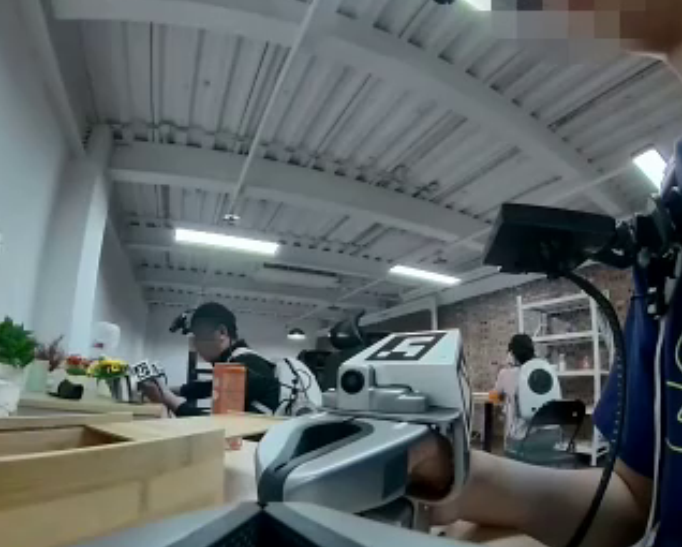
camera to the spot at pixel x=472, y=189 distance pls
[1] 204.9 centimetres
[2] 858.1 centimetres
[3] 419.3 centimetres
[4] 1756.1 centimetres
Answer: 3
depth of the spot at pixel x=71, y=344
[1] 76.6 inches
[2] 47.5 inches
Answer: 1
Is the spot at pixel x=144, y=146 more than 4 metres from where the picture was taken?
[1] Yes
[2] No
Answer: 2
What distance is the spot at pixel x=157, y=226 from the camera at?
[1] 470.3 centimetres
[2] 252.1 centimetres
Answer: 1
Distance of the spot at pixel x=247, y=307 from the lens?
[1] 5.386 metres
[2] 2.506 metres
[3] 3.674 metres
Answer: 1
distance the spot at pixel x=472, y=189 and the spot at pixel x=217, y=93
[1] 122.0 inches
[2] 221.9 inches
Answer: 1
